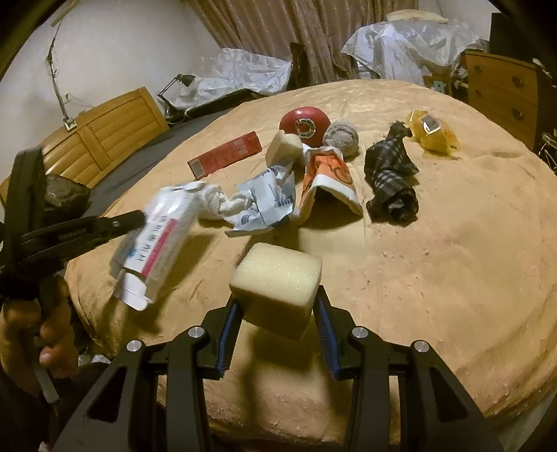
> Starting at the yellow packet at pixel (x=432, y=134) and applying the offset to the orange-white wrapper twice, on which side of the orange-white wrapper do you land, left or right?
left
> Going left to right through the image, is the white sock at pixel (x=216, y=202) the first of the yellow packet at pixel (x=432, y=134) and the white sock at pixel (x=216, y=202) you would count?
yes
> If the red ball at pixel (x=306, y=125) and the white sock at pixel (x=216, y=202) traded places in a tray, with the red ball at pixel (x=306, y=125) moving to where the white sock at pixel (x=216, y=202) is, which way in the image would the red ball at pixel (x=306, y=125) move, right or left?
left
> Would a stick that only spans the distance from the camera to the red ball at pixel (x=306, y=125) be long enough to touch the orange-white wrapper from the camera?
yes
